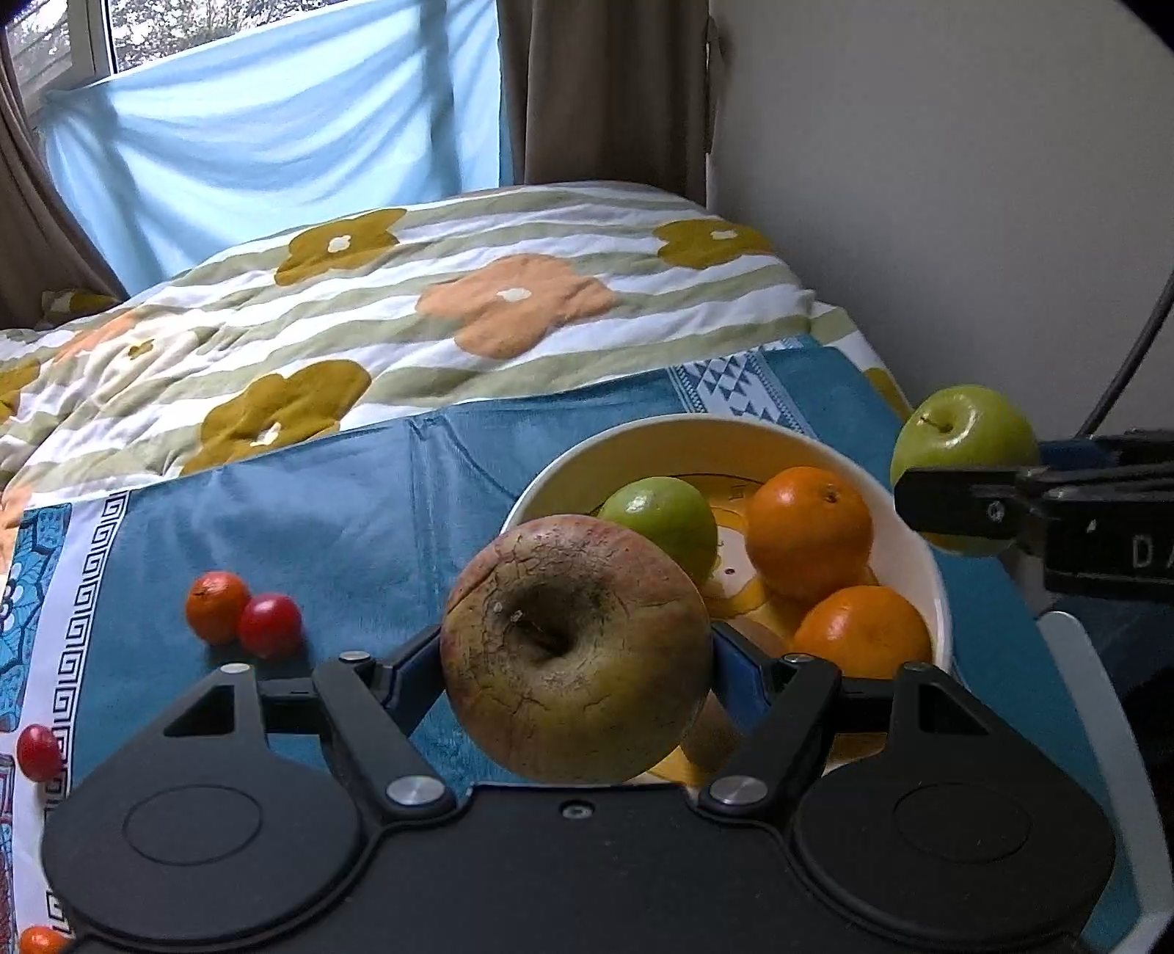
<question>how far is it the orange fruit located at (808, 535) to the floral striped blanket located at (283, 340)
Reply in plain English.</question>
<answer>~31.9 inches</answer>
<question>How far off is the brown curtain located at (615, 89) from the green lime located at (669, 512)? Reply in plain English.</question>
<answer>Close to 52.4 inches.</answer>
